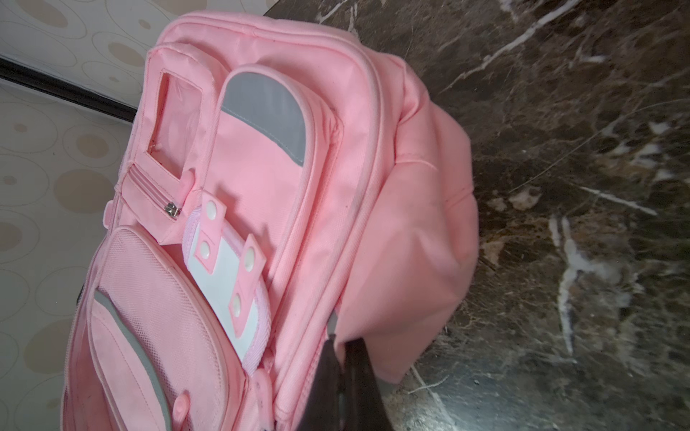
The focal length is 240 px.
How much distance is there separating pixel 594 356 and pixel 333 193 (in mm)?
161

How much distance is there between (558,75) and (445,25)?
96mm

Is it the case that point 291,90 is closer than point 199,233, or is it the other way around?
point 291,90

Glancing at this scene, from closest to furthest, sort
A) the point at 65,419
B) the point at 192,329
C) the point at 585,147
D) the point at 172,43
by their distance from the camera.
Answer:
the point at 585,147, the point at 192,329, the point at 172,43, the point at 65,419

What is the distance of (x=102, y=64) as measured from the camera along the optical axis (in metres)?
0.531

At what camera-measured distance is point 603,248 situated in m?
0.131

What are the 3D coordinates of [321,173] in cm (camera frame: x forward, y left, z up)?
(12.0, 1.1, 1.9)

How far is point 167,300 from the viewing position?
7.95 inches

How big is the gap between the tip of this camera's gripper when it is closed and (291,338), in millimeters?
36

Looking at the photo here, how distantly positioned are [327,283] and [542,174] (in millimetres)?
148

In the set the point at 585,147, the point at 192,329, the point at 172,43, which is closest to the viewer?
the point at 585,147

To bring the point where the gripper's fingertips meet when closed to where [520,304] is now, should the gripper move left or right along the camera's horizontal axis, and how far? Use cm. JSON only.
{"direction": "right", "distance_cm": 10.9}

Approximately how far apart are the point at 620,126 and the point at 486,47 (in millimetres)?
96

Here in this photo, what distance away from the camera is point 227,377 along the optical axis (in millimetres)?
156

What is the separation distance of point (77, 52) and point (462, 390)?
82.6cm

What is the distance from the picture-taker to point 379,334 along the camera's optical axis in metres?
0.091

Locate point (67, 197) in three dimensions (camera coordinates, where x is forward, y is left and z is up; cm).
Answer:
(58.0, 66.4, 3.7)

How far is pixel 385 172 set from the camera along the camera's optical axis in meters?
0.105

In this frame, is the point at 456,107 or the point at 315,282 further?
the point at 456,107

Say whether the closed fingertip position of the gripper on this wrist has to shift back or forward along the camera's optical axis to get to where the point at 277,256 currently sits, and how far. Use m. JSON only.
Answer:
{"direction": "forward", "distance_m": 0.036}

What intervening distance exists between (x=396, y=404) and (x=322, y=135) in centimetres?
19.2

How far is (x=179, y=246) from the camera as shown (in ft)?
0.697

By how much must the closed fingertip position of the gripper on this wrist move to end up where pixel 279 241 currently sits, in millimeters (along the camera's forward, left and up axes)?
(37, 35, 37)

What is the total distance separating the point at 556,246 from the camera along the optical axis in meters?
0.143

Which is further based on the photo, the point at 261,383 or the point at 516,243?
the point at 516,243

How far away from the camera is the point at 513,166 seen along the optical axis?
0.526 feet

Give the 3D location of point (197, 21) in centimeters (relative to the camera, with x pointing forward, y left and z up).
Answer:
(20.9, 12.7, 15.6)
